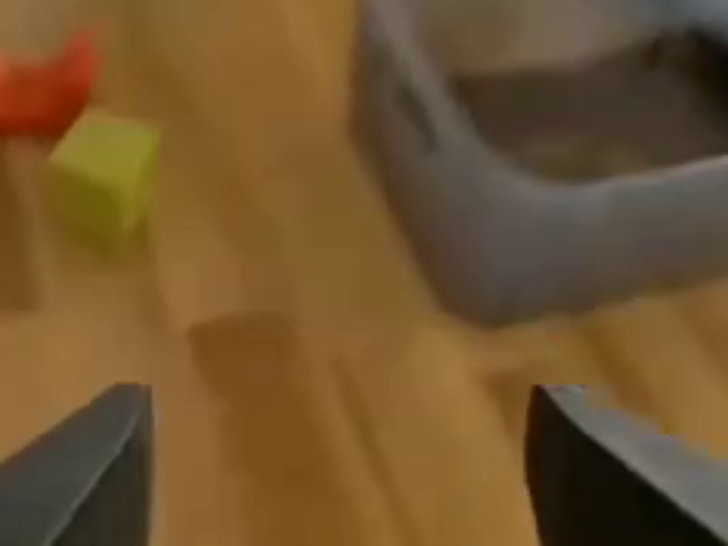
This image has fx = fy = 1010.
### Would a ruler show the light green block @ (103, 156) as wider than 5 cm?
(A) Yes
(B) No
B

